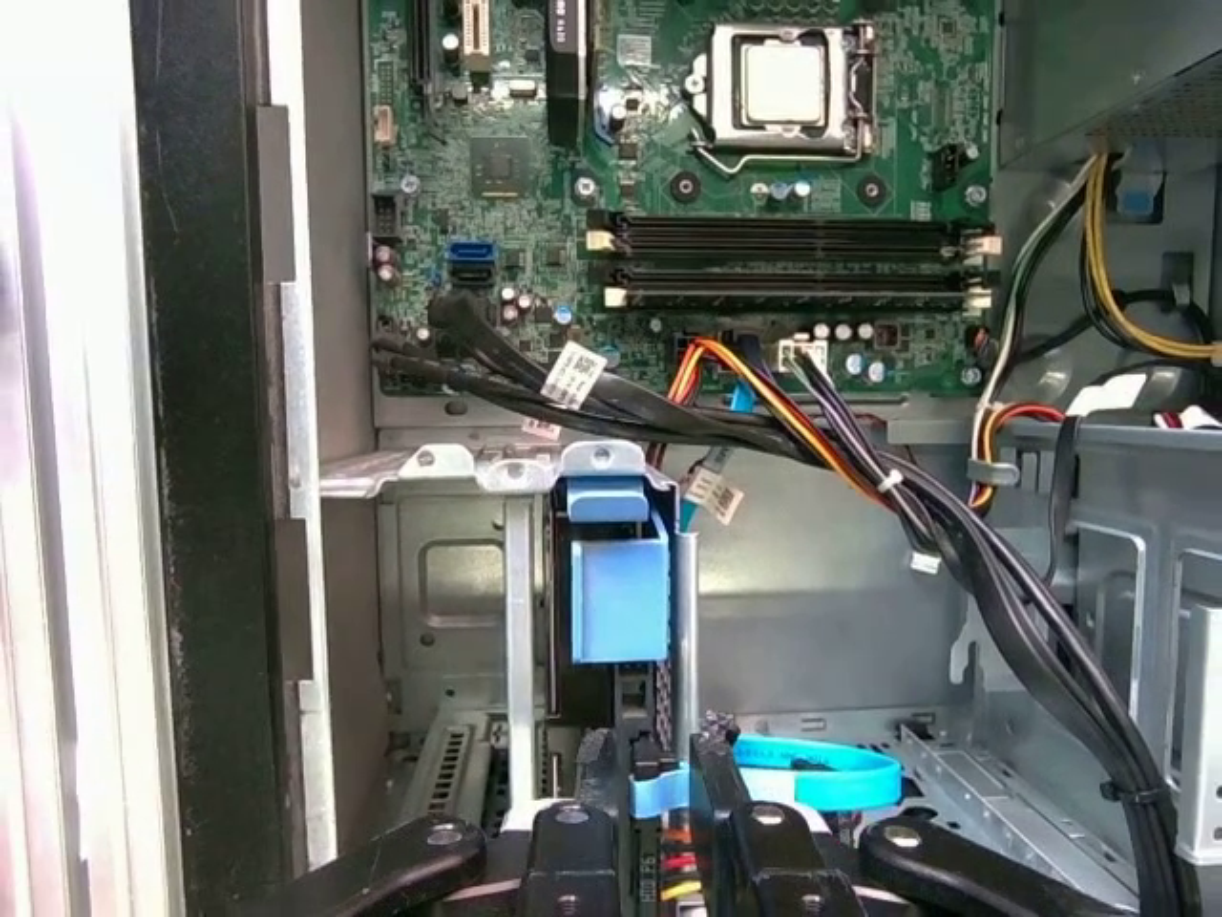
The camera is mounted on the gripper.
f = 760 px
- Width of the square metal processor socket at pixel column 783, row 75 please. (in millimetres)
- Around 32 mm, I'd say.
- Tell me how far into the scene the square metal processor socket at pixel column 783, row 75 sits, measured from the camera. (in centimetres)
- Its depth is about 28.9 cm.
